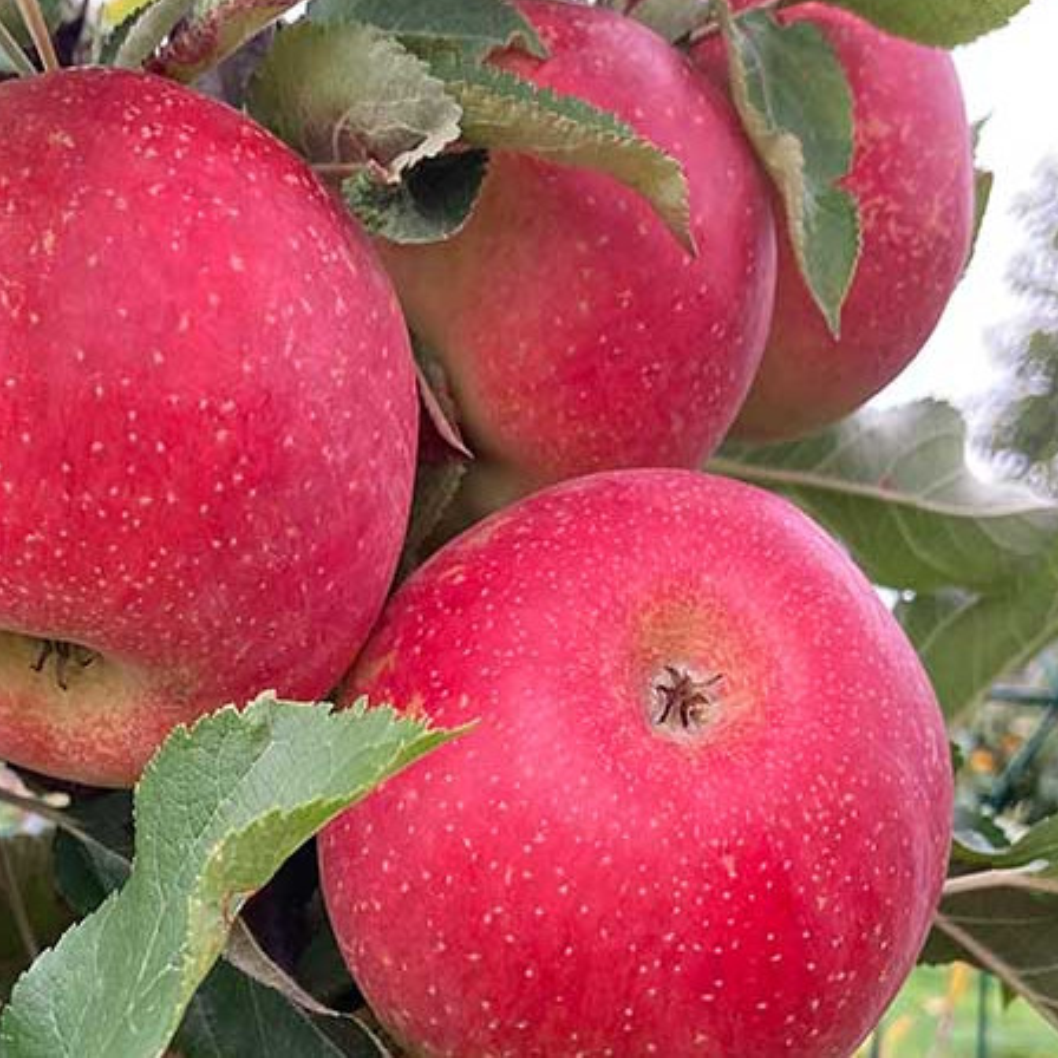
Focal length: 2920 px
<question>How far off is the green leaf located at <905, 497> from whoever took this picture, in m?</question>
<answer>0.437</answer>
<question>How much distance separates the camera from the apple located at <95, 416>, in m?</question>
<answer>0.307</answer>
<question>Estimate the distance between the camera and the spot at pixel <279, 256>. Answer in m.</question>
<answer>0.318</answer>
<question>What's the 3D distance the green leaf located at <905, 497> to the apple located at <95, 416>, in m?</question>
<answer>0.172</answer>
<question>Range to the spot at pixel <874, 820>, in m?</question>
<answer>0.330</answer>
